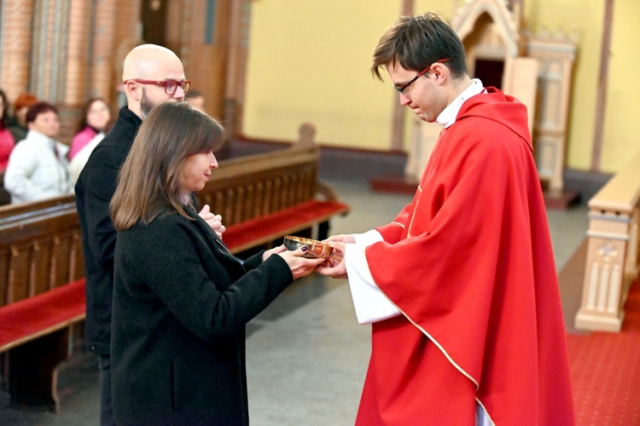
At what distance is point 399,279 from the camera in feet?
7.46

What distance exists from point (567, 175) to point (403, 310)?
10837mm

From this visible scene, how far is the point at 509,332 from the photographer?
2279mm

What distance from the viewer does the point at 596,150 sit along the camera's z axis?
1266cm

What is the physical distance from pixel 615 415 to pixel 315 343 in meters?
1.92

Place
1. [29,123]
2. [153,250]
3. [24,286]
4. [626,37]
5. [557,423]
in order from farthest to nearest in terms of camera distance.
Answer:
[626,37], [29,123], [24,286], [557,423], [153,250]

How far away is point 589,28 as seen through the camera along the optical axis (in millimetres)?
12562

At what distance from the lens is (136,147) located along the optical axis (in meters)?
2.12

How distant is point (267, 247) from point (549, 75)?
651cm

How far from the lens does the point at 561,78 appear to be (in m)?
12.2

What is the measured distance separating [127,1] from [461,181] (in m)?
9.09

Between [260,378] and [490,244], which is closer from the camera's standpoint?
[490,244]

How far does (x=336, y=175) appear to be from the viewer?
13594mm

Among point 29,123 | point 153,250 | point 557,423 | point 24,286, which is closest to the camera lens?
point 153,250

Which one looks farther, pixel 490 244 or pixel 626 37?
pixel 626 37

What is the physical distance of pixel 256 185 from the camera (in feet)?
23.6

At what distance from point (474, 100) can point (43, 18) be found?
324 inches

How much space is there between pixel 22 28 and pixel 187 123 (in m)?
8.01

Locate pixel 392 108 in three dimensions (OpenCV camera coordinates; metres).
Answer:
(1.11, -1.59, 13.73)

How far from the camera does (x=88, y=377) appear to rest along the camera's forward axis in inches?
186

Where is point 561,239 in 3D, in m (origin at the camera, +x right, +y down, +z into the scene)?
(2.45, 0.27, 9.16)

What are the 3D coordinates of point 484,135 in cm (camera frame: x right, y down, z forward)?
(41, -20, 228)

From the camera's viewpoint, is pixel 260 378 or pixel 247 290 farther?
pixel 260 378
